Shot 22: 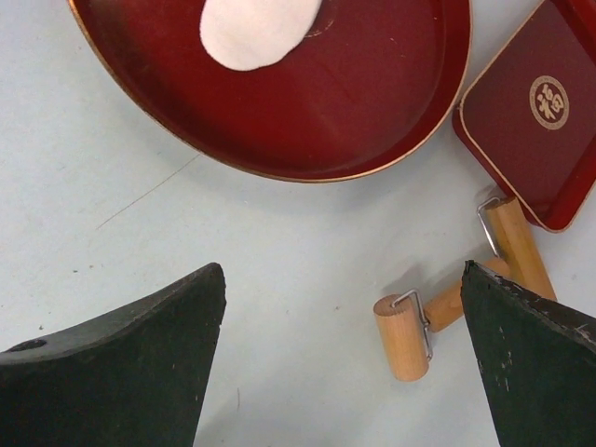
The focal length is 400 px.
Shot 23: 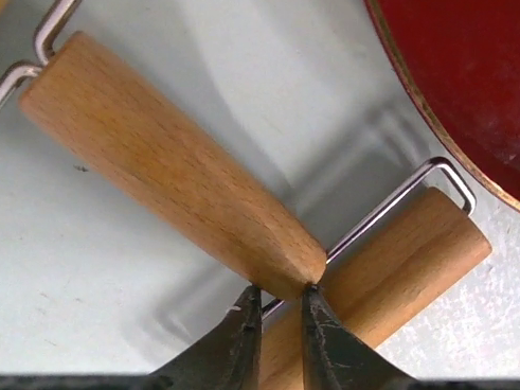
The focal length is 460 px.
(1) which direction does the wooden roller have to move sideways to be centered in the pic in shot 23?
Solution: Right
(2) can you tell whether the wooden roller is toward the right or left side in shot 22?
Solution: Right
